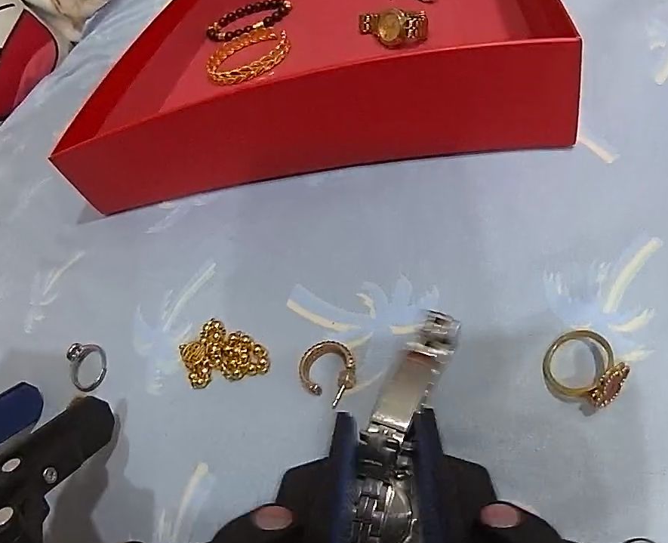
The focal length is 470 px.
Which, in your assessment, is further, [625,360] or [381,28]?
[381,28]

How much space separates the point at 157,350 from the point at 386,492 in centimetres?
10.7

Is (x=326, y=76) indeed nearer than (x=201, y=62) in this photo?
Yes

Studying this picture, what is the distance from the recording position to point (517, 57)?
0.136 metres

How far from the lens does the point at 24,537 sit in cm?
8.4

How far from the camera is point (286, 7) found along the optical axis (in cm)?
31.4

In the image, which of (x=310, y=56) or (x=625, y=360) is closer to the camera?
(x=625, y=360)

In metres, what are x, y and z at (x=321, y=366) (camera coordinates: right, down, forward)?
(-0.004, 0.030, 0.146)

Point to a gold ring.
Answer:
(583,371)

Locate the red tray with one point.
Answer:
(353, 106)

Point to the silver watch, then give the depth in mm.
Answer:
[392,448], 114 mm

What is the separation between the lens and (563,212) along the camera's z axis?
14.9cm

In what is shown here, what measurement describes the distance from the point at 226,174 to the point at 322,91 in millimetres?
66

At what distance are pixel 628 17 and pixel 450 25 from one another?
0.344 ft

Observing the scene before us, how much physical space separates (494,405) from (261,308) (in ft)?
0.287

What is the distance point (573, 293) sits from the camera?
0.431 ft

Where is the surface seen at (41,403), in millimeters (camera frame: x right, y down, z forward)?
(-137, 56, 179)

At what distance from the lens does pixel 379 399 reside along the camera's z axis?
0.405 ft

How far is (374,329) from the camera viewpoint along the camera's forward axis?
14.7 centimetres

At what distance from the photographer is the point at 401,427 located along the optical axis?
11.6 cm
